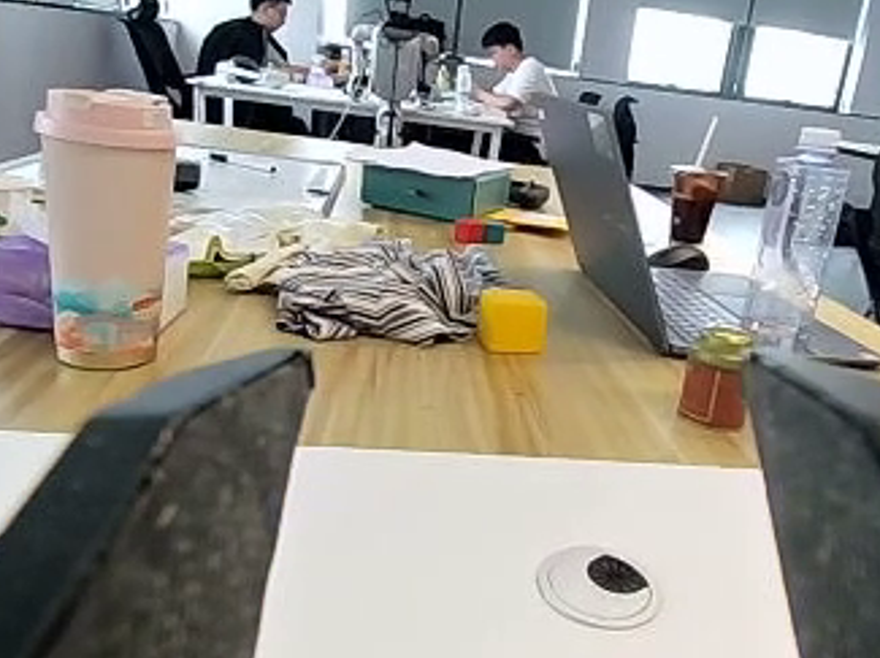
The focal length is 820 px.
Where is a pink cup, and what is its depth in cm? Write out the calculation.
Location: (106, 136)
Edges: (105, 90), (105, 366)
Size in the image = 366 - 90 = 276 px
True size ≈ 17.5 cm
Depth = focal length × true size / size in the image = 820 × 17.5 / 276 = 52.0 cm
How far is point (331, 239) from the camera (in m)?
0.81
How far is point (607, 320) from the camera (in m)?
0.78
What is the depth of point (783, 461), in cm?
8.6
